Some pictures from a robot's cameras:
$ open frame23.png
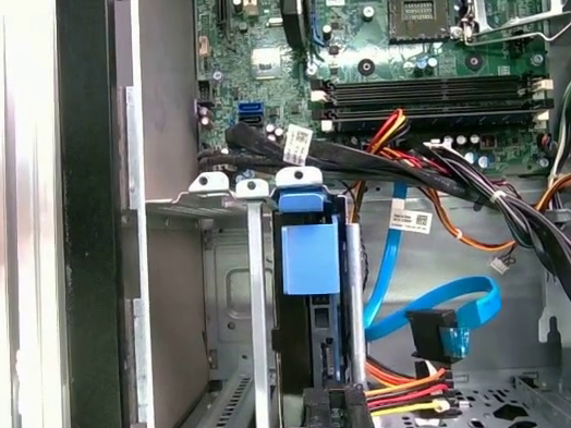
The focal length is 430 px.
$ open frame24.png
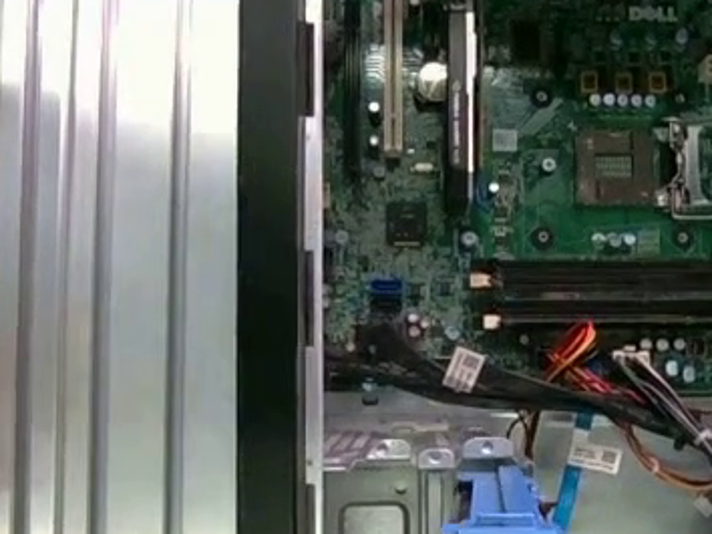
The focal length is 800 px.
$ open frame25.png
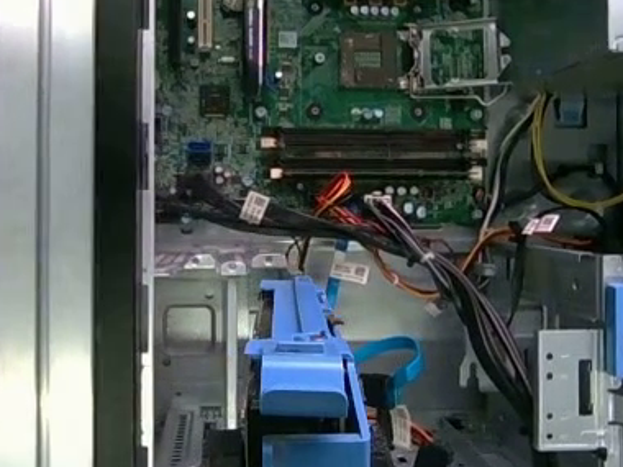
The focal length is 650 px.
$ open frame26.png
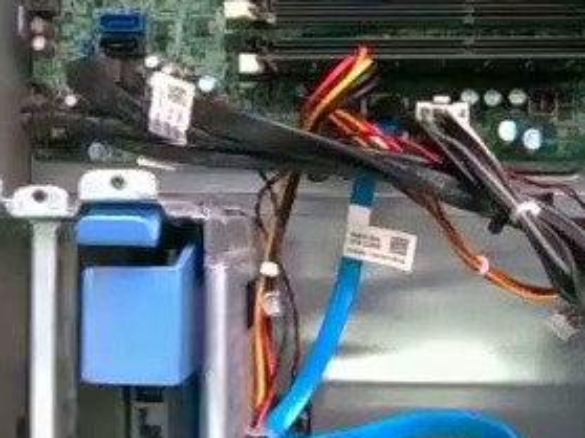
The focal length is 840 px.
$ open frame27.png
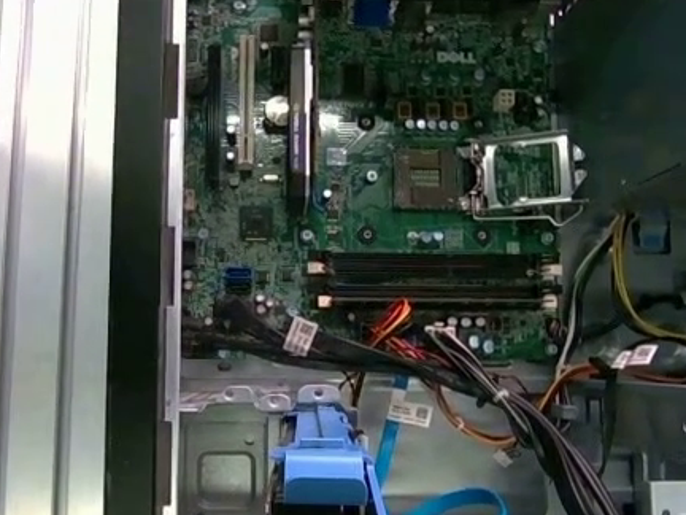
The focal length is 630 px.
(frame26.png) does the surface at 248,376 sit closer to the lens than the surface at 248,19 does yes
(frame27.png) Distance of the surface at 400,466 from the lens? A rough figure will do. around 41 cm
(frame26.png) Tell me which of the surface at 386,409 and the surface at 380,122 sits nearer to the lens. the surface at 380,122
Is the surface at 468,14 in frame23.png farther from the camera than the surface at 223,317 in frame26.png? yes
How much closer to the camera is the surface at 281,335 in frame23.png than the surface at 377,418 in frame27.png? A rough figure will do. 23 cm
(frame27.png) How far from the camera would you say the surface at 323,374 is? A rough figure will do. around 39 cm
